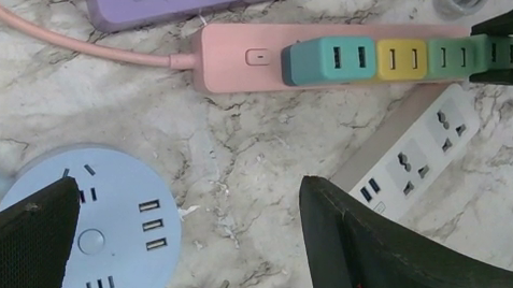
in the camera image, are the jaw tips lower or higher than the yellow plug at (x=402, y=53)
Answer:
Lower
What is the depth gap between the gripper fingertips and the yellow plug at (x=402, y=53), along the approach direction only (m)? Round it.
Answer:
Around 0.14 m
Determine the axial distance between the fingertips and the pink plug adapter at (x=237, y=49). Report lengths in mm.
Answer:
Around 147 mm
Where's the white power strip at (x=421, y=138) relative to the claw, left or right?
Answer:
Right
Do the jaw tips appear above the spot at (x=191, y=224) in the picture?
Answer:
Yes
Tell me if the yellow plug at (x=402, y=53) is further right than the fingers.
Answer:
Yes
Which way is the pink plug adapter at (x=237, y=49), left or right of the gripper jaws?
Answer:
Right
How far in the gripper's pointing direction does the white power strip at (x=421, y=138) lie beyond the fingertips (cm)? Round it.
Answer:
Around 14 cm
